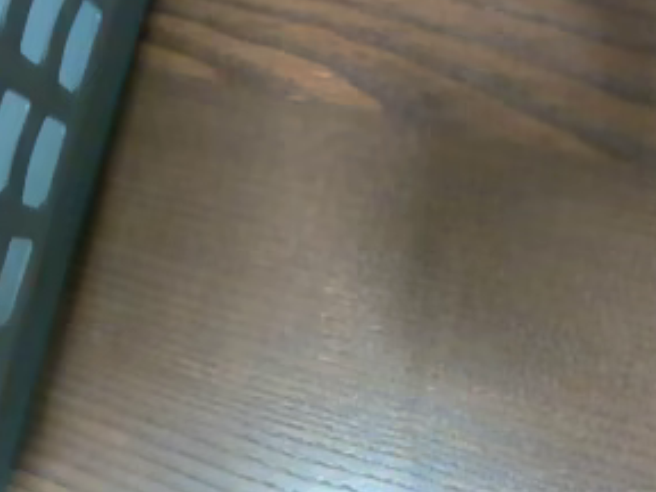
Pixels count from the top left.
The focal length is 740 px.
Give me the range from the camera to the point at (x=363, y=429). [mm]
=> 244 mm.
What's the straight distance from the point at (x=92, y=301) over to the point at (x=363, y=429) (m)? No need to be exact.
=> 0.11 m.
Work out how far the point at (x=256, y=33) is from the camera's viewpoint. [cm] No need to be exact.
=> 27 cm.
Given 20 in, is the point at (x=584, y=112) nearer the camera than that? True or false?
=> True.
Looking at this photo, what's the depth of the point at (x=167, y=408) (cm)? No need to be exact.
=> 26 cm.
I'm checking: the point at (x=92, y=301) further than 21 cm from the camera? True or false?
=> True.
